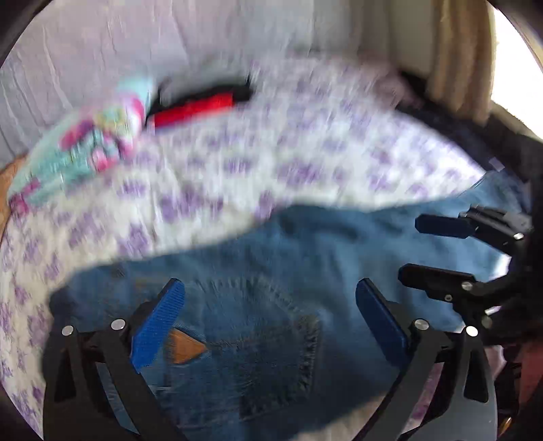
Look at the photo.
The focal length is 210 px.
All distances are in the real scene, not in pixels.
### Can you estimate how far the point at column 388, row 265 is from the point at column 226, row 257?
6 inches

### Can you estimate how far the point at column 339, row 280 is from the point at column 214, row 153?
11 inches

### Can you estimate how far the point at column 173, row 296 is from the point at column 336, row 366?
4 inches

